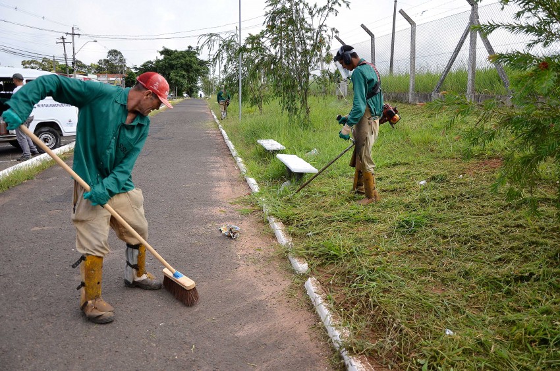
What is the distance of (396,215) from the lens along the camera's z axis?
191 inches

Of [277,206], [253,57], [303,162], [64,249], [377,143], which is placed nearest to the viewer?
[64,249]

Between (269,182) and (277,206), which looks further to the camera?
(269,182)

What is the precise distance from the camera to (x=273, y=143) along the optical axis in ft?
29.4

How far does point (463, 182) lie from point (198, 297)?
12.0 feet

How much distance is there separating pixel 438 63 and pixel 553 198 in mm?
7479

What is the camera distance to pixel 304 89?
1151 centimetres

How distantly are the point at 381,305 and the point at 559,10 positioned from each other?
7.04 ft

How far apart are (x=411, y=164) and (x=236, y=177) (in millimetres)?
3130

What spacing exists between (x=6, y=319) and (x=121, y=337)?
89 centimetres

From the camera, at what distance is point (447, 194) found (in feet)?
16.9

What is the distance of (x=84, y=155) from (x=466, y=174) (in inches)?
183

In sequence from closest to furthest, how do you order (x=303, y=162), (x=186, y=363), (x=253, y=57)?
(x=186, y=363), (x=303, y=162), (x=253, y=57)

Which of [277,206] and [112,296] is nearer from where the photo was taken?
[112,296]

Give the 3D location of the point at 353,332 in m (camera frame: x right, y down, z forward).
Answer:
(0.49, 0.98, 2.89)

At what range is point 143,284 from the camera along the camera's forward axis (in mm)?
3645

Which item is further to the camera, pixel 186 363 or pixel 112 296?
pixel 112 296

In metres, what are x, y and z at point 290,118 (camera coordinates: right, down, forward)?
(0.29, -1.81, 11.71)

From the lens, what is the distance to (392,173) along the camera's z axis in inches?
258

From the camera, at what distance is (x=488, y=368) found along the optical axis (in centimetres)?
246

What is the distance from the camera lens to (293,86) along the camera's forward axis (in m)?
11.4

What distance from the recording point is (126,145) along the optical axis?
3303mm

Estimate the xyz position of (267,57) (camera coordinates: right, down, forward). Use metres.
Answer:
(-0.33, -3.35, 11.36)
